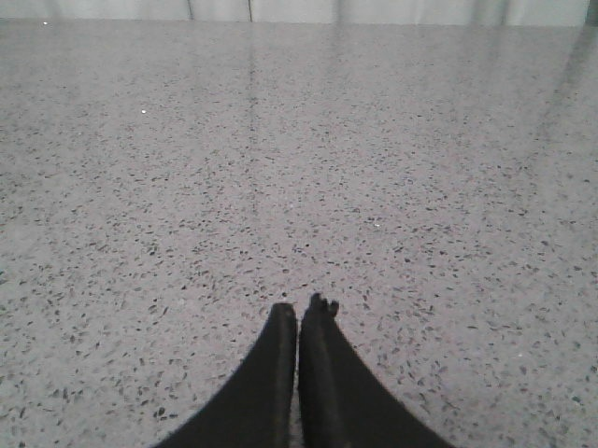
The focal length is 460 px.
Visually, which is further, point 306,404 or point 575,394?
point 575,394

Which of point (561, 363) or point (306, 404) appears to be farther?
point (561, 363)

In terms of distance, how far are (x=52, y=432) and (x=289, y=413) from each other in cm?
10.7

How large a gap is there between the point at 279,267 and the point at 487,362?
0.286ft

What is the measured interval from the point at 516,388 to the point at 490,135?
19.5 centimetres

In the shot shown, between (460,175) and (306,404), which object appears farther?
(460,175)

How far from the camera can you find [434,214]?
0.232 meters

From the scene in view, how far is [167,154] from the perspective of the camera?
0.282 metres

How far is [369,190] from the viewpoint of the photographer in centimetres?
24.9

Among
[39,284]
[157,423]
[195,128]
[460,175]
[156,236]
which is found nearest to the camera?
[157,423]

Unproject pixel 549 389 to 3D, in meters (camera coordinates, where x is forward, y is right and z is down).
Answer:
(0.152, 0.082, 0.060)

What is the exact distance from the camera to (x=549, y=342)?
168 millimetres

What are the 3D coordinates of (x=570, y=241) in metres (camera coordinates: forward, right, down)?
(0.215, 0.125, 0.017)

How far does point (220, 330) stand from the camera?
171 mm

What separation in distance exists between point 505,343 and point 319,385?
11.4 cm

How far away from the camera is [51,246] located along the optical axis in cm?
21.0

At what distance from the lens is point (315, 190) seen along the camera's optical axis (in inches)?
9.79

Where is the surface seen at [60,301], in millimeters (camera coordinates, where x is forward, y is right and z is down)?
(182, -94, 38)

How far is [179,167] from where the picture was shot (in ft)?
0.879

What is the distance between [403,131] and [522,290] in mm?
151

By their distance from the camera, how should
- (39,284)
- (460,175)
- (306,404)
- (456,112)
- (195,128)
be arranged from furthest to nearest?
(456,112) > (195,128) > (460,175) > (39,284) > (306,404)

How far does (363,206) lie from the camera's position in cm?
23.7

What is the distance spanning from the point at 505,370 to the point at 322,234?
94mm
